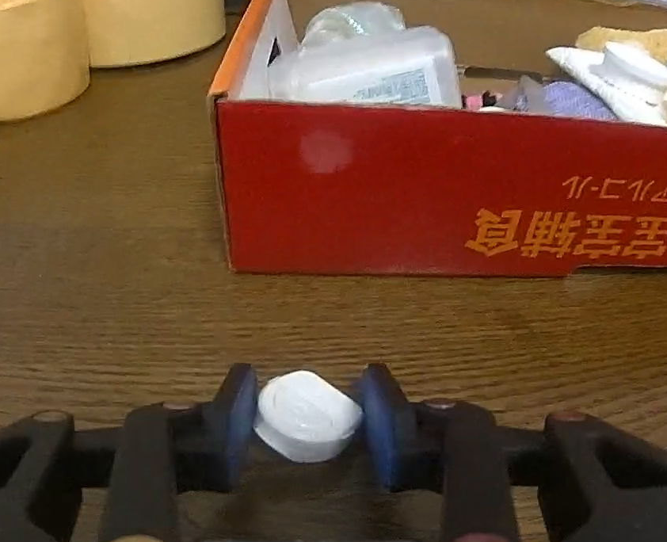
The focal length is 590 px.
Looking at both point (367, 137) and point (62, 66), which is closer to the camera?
point (367, 137)

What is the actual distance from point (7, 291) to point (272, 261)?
0.107 meters

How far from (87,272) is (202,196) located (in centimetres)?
6.7

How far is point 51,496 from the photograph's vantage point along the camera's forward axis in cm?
7.7

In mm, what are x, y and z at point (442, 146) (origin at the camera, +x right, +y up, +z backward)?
(34, 39, -181)

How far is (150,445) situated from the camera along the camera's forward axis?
87mm

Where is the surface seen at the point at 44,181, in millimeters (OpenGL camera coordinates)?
(-147, 44, -274)

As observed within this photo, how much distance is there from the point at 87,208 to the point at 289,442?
0.540 ft

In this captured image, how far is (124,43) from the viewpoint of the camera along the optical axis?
378 millimetres

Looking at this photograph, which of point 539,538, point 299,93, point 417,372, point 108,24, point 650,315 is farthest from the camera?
point 108,24

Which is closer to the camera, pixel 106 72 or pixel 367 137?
pixel 367 137

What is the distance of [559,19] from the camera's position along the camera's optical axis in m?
0.365

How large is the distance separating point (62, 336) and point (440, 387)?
0.129m

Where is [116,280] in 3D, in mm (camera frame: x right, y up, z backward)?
(-83, -4, -217)

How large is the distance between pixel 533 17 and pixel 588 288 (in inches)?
9.30

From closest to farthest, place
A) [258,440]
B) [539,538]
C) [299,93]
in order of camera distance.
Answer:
[539,538], [258,440], [299,93]

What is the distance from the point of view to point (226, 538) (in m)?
0.139

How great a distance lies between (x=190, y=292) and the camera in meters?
0.212

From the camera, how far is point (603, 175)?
188 millimetres

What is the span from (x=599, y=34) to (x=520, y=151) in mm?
215

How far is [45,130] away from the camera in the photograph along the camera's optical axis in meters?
0.319

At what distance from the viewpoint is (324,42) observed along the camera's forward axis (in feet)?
0.989

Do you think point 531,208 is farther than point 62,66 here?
No
